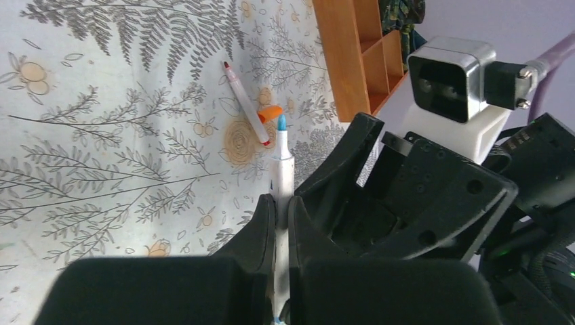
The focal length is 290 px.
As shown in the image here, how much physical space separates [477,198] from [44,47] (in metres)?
0.236

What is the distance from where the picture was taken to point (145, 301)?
0.031 meters

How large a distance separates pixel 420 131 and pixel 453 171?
0.043 m

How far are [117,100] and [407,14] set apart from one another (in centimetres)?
43.5

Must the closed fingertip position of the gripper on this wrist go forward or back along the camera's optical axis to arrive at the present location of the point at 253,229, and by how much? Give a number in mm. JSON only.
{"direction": "back", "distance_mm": 51}

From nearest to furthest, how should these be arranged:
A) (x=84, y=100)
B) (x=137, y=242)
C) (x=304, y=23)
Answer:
(x=84, y=100) → (x=137, y=242) → (x=304, y=23)

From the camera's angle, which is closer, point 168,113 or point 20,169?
point 20,169

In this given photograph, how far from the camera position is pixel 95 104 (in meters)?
0.173

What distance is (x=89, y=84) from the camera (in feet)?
0.558

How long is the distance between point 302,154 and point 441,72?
0.679ft

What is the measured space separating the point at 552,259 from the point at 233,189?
0.252 m

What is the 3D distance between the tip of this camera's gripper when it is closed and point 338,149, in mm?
72

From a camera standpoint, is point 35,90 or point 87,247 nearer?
point 35,90

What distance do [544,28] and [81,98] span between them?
650 millimetres

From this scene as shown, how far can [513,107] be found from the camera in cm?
15.4

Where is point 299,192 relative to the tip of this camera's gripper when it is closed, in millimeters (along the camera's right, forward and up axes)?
(9, 40, 1)

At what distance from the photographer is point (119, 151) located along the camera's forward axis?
0.186 m

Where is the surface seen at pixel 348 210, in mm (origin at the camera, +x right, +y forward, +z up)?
(43, 210, -32)

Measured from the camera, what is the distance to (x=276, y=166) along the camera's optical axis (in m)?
0.138

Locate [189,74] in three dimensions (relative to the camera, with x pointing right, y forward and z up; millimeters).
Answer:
(-77, 224, 70)

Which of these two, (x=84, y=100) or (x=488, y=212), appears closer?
(x=488, y=212)

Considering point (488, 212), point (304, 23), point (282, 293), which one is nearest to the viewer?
point (282, 293)

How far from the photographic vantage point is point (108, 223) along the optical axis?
0.183 m

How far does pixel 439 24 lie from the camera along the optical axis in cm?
56.0

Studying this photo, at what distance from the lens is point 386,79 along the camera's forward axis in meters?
0.443

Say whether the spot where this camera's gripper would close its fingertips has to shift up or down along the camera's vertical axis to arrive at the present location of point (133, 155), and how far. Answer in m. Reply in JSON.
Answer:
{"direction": "up", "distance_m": 0.026}

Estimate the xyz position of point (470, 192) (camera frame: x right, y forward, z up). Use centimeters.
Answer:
(9.2, 14.6, -1.4)
